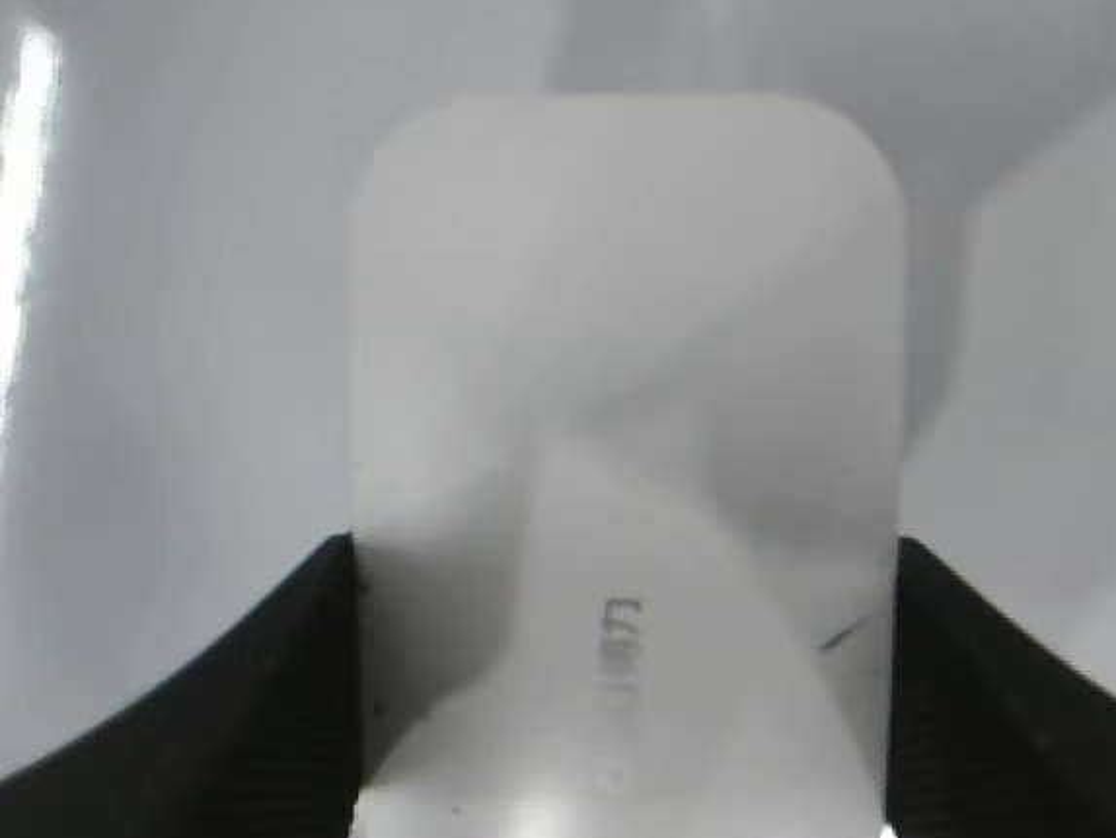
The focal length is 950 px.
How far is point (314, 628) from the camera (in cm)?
9.3
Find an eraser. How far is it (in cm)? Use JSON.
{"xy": [626, 353], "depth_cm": 10.3}
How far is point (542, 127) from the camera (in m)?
0.100
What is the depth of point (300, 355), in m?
0.188
